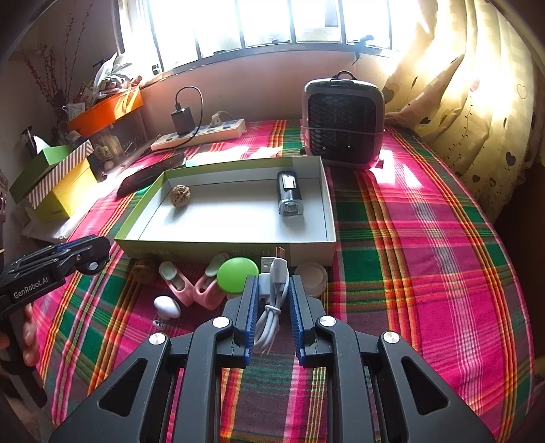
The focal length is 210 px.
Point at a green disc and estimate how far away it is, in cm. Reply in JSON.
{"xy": [233, 273], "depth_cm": 15.7}
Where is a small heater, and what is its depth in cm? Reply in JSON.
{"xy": [343, 111], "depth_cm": 23.0}
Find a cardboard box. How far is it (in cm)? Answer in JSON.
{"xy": [231, 214], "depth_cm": 24.8}
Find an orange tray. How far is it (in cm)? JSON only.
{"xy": [112, 108], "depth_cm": 38.1}
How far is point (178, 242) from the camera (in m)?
0.177
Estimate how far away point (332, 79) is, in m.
0.220
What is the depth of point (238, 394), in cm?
11.5
